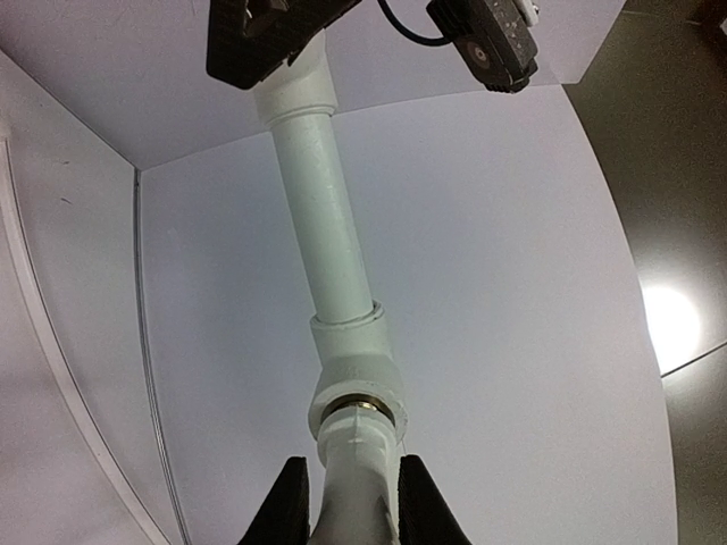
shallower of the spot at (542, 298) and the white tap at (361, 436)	white tap at (361, 436)
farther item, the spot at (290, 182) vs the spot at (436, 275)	spot at (436, 275)
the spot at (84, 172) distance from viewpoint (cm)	50.7
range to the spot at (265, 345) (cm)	62.8
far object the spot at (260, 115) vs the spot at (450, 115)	spot at (450, 115)
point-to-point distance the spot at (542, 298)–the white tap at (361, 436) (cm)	60.1
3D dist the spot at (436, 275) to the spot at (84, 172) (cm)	60.3
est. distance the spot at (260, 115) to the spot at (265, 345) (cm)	52.5
